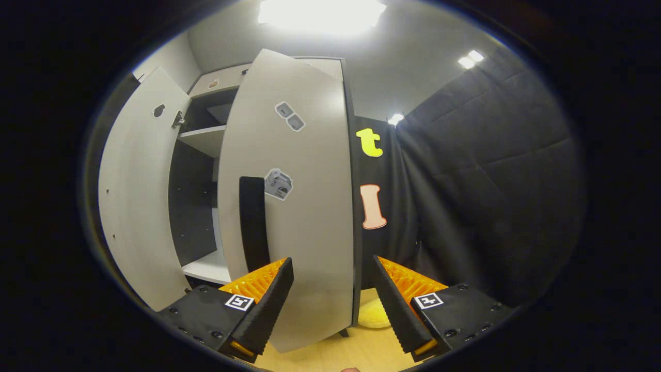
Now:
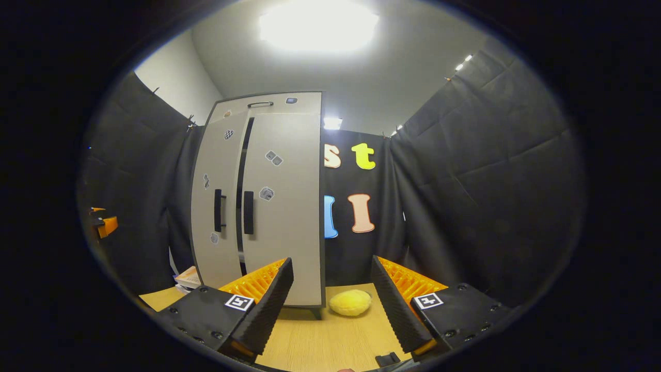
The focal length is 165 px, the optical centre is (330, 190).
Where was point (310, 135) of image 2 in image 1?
[334, 101]
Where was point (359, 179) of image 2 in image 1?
[367, 168]
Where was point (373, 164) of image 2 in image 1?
[380, 151]
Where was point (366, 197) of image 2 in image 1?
[376, 188]
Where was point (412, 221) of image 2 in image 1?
[427, 216]
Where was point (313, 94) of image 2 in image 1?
[331, 62]
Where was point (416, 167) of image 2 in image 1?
[431, 155]
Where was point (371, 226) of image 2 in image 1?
[382, 221]
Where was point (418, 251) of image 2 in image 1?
[435, 249]
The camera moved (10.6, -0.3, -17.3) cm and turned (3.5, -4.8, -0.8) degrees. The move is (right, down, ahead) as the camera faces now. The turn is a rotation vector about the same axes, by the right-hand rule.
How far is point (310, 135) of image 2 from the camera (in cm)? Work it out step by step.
Same point in image 1: (334, 101)
Lens distortion: too large to triangulate
Depth ≈ 50.7 cm
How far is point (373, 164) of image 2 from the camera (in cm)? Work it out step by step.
Same point in image 1: (380, 151)
Lens distortion: too large to triangulate
Depth ≈ 120.3 cm
